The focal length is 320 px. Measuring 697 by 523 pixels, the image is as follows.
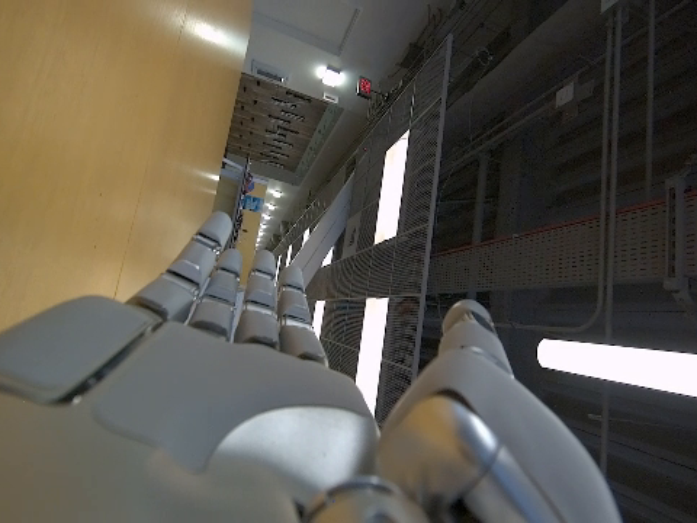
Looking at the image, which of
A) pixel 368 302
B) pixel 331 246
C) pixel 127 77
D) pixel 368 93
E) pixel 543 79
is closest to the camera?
pixel 127 77

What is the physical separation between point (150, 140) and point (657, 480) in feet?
6.782

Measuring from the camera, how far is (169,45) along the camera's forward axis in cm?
43.2

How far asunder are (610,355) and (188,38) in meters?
1.817

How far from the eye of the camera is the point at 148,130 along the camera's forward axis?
0.413 meters

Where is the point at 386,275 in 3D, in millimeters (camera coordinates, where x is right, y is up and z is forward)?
(391, -143, 3487)

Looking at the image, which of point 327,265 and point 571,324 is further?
point 327,265

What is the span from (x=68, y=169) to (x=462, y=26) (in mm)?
4414

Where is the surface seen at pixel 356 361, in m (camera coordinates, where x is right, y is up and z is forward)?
(0.074, -1.074, 3.736)

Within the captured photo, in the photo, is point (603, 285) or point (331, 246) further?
point (331, 246)

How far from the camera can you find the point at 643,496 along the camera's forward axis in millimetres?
1434

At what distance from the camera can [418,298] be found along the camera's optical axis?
113.02 inches

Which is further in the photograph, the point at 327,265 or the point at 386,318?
the point at 327,265

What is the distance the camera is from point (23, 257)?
220 millimetres

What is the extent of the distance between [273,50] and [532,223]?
425.2 centimetres

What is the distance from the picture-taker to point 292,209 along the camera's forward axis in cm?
639.9

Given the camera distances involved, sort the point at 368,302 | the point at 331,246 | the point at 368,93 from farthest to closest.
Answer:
the point at 331,246, the point at 368,93, the point at 368,302

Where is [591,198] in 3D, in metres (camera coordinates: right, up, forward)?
(1.499, 0.359, 2.181)

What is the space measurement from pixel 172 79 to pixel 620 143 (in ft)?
8.179

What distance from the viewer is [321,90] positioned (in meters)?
5.301

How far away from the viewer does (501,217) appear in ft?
9.128

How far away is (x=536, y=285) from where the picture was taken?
209.3 cm

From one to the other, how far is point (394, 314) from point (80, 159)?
304.3cm
